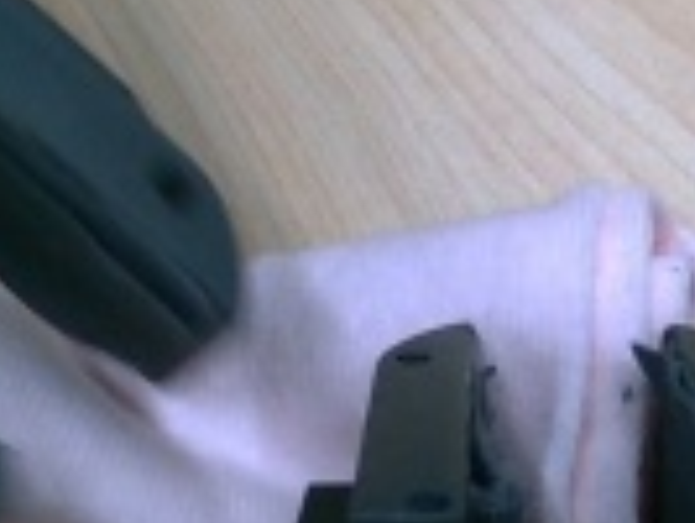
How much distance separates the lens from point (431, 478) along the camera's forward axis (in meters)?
0.07

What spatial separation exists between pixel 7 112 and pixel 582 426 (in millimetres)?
50

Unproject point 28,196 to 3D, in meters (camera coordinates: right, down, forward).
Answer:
(-0.024, -0.005, 0.091)

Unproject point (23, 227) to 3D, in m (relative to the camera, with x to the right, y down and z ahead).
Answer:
(-0.026, -0.003, 0.095)

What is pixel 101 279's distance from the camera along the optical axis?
93 millimetres

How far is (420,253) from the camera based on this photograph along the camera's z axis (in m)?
0.10

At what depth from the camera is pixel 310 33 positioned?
17.3 cm

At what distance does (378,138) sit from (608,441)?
78 mm

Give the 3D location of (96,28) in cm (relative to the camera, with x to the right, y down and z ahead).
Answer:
(-3.7, -3.4, 17.8)

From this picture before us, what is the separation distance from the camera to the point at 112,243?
9.1 cm

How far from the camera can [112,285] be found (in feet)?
0.31

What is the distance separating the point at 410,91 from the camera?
164 millimetres

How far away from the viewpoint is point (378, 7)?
0.17 meters

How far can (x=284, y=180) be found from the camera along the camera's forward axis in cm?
15.7

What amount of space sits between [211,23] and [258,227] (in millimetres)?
40

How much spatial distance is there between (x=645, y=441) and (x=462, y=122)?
78mm

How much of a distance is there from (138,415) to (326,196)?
59 mm
